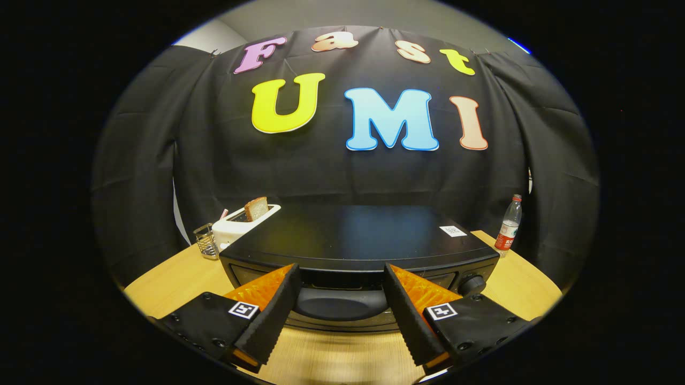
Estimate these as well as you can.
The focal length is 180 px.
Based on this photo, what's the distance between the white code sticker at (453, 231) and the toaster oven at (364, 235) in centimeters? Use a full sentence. In the real scene, the white code sticker at (453, 231) and the toaster oven at (364, 235) are separated by 12cm, point to point.
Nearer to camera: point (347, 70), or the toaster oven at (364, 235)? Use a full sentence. Of point (347, 70) and the toaster oven at (364, 235), nearest the camera position is the toaster oven at (364, 235).
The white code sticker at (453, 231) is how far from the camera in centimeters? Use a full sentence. Looking through the camera, the white code sticker at (453, 231) is about 21cm away.
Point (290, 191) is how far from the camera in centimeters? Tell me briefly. Point (290, 191) lies at roughly 64cm from the camera.
